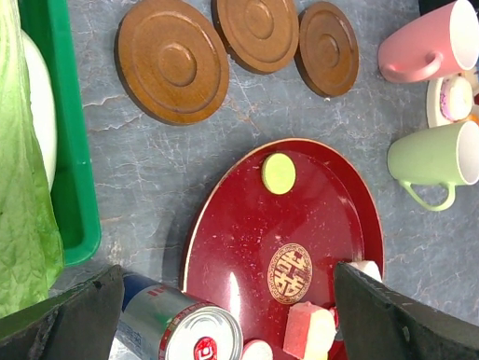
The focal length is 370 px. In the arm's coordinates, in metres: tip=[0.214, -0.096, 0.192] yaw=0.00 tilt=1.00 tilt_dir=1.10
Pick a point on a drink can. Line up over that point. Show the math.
Drink can: pixel (187, 339)
Going straight down, the gripper lands at: (100, 245)
Error right in the image ≈ 0.010 m
Error up in the image ≈ -0.045 m
Image right, in the arm's axes = (cos(yaw), sin(yaw)) = (cos(0.00), sin(0.00)) = (1.000, 0.000)
Image up, in the arm's axes = (-sin(yaw), cos(yaw)) = (0.000, 1.000)
Move = error right * image right + error up * image up = 0.010 * (1.000, 0.000) + (-0.045) * (0.000, 1.000) = (0.010, -0.045) m
New position = tip + move = (0.214, -0.096) + (0.010, -0.045) = (0.224, -0.141) m
Length of the move = sqrt(0.010^2 + (-0.045)^2) = 0.046 m
Already lined up (within 0.02 m)? 0.046 >= 0.02, so no
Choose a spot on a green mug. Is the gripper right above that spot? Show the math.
Green mug: pixel (444, 156)
Going straight down, the gripper lands at: (100, 245)
Error right in the image ≈ 0.399 m
Error up in the image ≈ 0.098 m
Image right, in the arm's axes = (cos(yaw), sin(yaw)) = (cos(0.00), sin(0.00)) = (1.000, 0.000)
Image up, in the arm's axes = (-sin(yaw), cos(yaw)) = (0.000, 1.000)
Move = error right * image right + error up * image up = 0.399 * (1.000, 0.000) + 0.098 * (0.000, 1.000) = (0.399, 0.098) m
New position = tip + move = (0.214, -0.096) + (0.399, 0.098) = (0.613, 0.002) m
Length of the move = sqrt(0.399^2 + 0.098^2) = 0.411 m
Lined up (within 0.02 m)? 0.411 >= 0.02, so no
